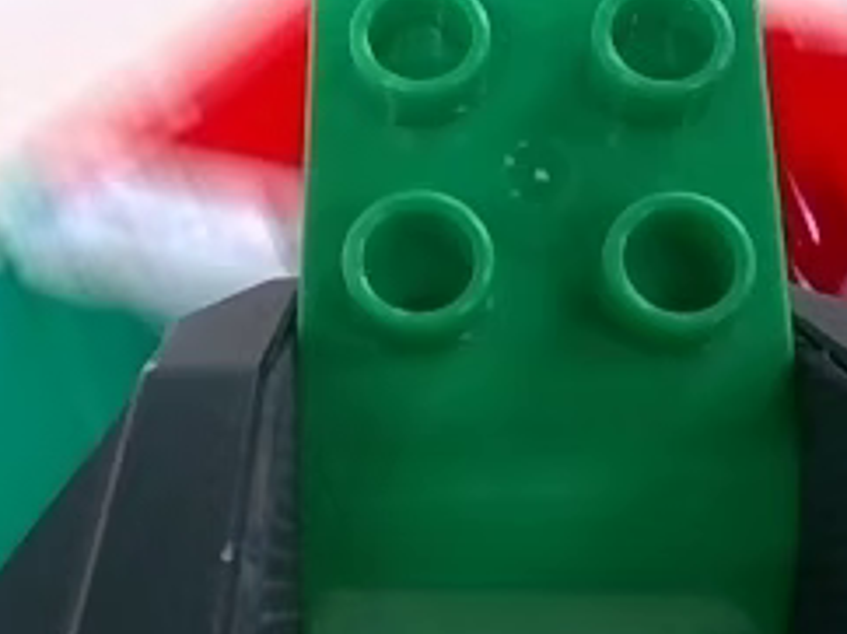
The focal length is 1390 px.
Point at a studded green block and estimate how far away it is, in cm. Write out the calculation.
Pixel: (544, 292)
Edge pixels: (302, 295), (782, 295)
Size in the image = 782 - 302 = 480 px
Actual size ≈ 3.1 cm
Depth = focal length × actual size / size in the image = 1390 × 3.1 / 480 = 9.0 cm
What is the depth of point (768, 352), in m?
0.09
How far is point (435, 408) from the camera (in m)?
0.09
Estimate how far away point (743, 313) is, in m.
0.09
